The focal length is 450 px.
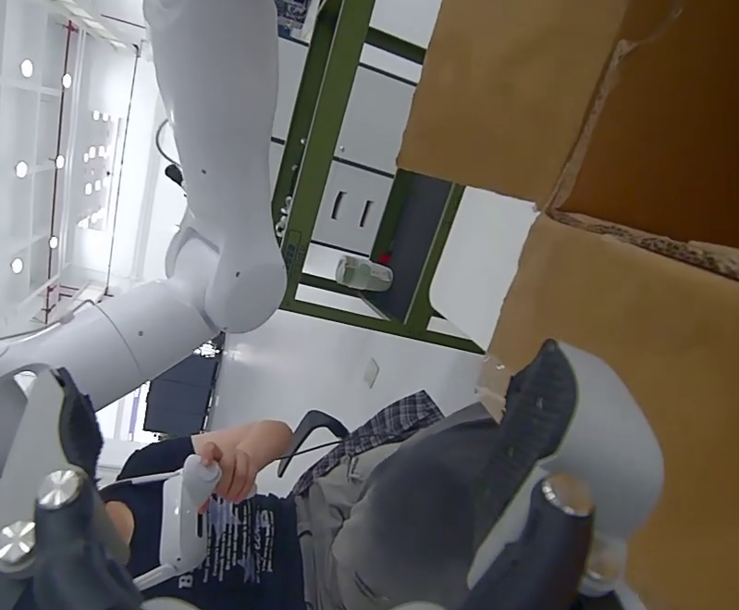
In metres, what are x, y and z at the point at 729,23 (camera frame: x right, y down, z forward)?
(0.199, -0.155, 0.261)

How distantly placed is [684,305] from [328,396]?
2.564m

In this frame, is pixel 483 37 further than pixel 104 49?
No

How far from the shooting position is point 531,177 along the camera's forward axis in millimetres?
275

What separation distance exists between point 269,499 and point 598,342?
826 millimetres

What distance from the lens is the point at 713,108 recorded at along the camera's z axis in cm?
27.8

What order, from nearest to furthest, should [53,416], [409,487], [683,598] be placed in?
[53,416]
[683,598]
[409,487]

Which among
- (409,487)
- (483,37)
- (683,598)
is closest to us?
(683,598)

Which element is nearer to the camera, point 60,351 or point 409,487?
point 60,351

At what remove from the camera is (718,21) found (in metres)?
0.258

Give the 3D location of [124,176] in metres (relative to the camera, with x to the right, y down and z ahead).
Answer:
(-3.695, -1.947, 6.321)

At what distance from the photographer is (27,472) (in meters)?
0.077

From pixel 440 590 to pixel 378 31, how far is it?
1.158 meters

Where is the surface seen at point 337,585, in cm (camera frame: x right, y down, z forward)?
(-5.3, 45.6, 67.1)

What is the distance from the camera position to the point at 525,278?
0.267 metres

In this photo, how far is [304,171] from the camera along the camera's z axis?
836mm

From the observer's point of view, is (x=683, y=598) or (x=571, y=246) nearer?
(x=683, y=598)

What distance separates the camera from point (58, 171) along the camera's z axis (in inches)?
243.98

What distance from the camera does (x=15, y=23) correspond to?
5.040 m

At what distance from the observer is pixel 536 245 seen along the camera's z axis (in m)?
0.262

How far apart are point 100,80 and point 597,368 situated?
25.960 feet

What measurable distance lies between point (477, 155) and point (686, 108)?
0.118 meters

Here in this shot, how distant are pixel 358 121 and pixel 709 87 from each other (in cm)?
165.0
